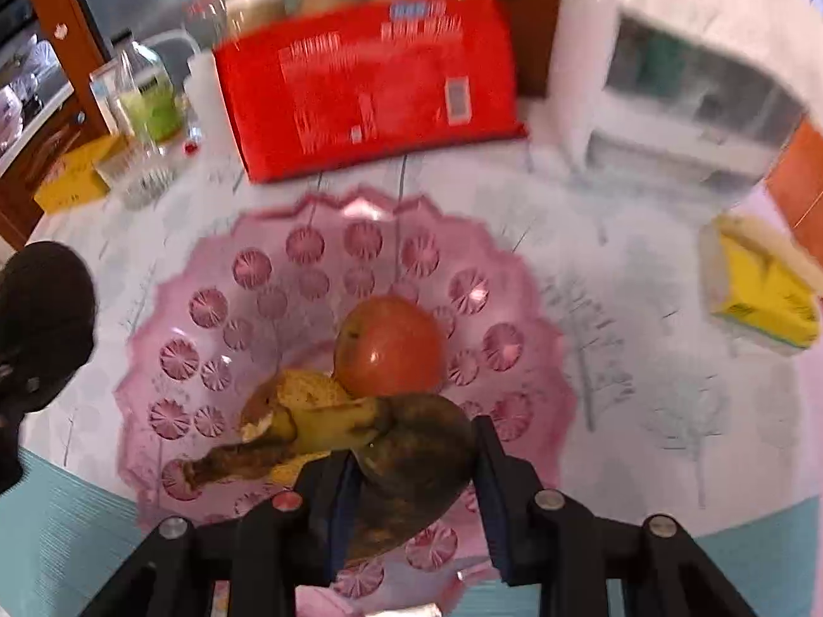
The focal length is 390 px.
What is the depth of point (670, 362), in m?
0.260
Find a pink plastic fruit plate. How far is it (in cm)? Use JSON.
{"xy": [261, 297], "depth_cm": 26.8}
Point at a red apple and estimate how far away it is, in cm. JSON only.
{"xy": [388, 349], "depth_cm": 21.1}
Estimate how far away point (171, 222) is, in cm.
35.4
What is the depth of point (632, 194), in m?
0.343
